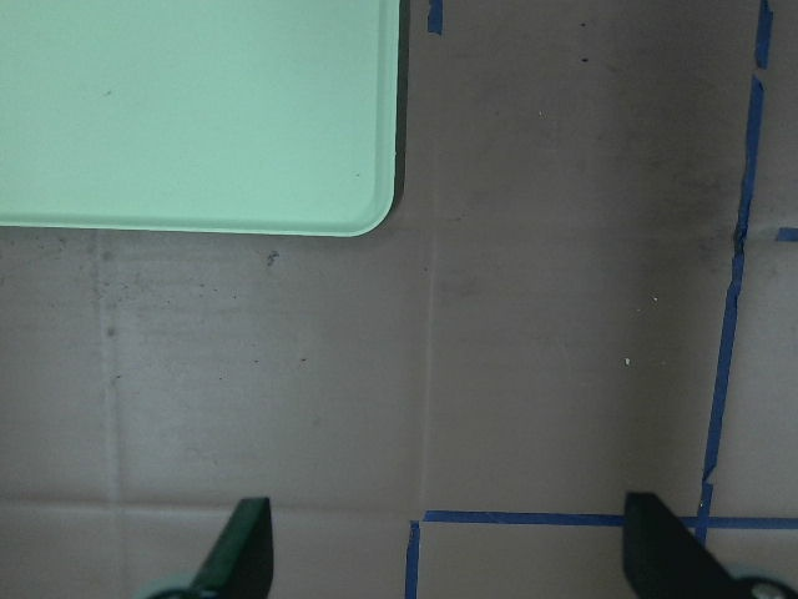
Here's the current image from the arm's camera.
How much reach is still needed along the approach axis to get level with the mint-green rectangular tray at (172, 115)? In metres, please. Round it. 0.28 metres
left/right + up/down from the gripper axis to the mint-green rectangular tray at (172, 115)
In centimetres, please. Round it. left by 18 centimetres; up by 16 centimetres
